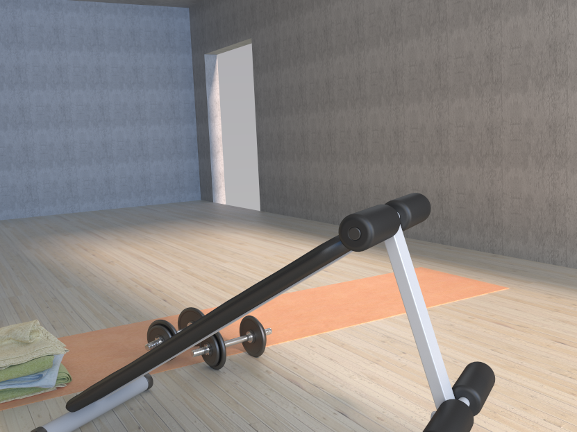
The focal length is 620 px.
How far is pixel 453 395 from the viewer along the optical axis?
1496mm

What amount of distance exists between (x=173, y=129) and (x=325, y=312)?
6.16 meters

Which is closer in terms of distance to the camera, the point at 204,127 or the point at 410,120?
the point at 410,120

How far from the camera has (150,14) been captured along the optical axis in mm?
8459

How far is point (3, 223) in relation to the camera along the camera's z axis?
7398mm

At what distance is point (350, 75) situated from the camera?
221 inches

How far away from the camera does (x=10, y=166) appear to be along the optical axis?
7.75 metres

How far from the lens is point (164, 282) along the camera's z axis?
3.99m

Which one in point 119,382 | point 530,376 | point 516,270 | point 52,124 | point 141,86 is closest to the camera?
point 119,382

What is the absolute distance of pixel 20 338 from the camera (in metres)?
2.37

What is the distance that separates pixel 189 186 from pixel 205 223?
2496 millimetres

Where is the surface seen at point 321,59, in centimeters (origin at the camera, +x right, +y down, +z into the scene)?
(33, -154, 600)

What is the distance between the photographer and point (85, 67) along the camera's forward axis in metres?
8.09

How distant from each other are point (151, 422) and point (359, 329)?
1157 mm

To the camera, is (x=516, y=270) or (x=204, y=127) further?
(x=204, y=127)

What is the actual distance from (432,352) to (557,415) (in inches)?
30.5

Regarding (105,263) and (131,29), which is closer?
(105,263)

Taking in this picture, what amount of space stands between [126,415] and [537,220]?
3.00 metres

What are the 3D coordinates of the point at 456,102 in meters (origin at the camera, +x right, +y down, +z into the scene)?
(1.24, -0.84, 4.55)

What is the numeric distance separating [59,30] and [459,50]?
5.55m

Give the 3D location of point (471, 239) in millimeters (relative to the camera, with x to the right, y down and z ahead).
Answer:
(1357, 174, 4569)

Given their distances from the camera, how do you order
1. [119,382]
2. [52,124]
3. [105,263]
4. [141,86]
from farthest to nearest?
[141,86], [52,124], [105,263], [119,382]

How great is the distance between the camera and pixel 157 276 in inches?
165
